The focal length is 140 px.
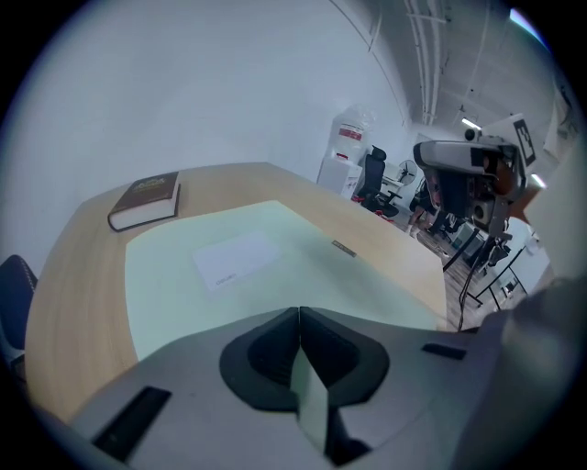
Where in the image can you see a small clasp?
(345, 247)

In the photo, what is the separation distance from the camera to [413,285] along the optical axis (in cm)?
22.9

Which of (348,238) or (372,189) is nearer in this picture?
(348,238)

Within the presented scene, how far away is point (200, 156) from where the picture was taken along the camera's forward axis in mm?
537

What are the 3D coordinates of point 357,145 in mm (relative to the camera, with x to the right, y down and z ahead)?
(525, -769, 985)

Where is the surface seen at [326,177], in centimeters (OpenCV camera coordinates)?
(28.9, -55.0, 121.4)

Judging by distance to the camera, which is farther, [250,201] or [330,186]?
[330,186]

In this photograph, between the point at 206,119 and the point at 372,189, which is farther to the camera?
the point at 372,189

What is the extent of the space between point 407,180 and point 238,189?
4.52 m

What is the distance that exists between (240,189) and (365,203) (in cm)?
176.9

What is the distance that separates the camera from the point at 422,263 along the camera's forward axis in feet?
0.96

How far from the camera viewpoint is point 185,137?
437 mm

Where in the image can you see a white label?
[236, 257]

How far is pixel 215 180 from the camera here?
1.472 feet

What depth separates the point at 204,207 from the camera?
309 millimetres

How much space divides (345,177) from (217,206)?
1.07 m

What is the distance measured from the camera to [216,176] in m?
0.48

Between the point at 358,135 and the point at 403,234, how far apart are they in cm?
98.5

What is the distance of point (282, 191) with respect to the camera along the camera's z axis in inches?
18.35
